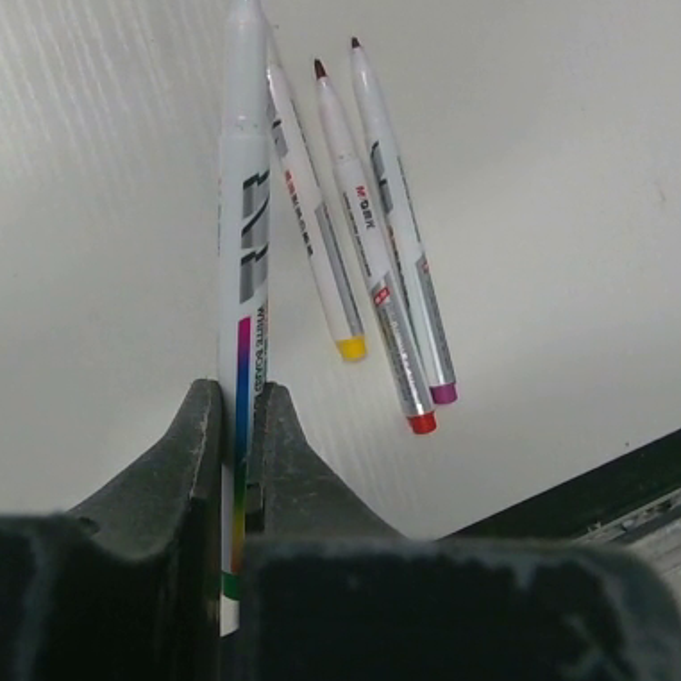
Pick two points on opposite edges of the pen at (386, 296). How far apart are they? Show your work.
Real size ~ 13.4 cm
Edge pixels: (319, 61), (426, 432)
Size in pixels = sqrt((426 - 319)**2 + (432 - 61)**2) = 386 px
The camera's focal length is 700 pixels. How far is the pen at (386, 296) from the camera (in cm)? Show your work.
Distance from the camera = focal length * real size / size in pixels = 700 * 13.4 / 386 = 24.3 cm
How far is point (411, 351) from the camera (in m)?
0.248
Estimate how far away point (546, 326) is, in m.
0.269
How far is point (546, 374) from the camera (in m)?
0.270
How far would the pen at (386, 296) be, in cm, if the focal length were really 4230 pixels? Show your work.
Distance from the camera = focal length * real size / size in pixels = 4230 * 13.4 / 386 = 146.8 cm
